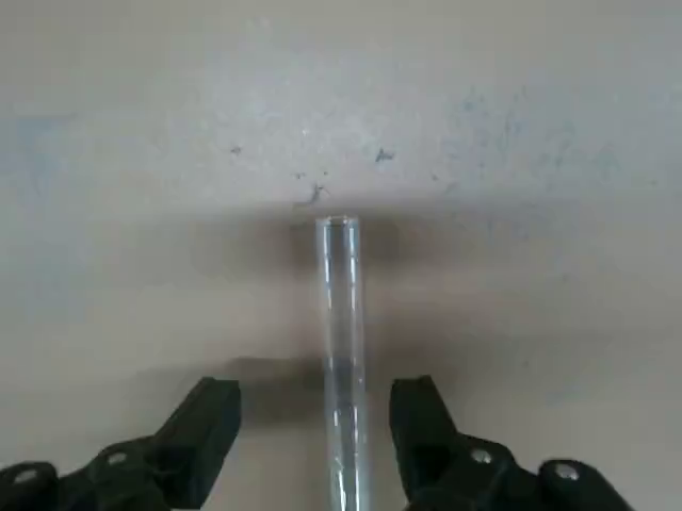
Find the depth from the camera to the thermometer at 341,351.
17.4 centimetres.
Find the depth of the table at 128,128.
16.0 centimetres.
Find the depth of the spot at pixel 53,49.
15.5 centimetres.
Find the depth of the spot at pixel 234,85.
15.8 centimetres.
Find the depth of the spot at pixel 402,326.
17.5 centimetres.
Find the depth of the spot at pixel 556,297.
17.4 centimetres.
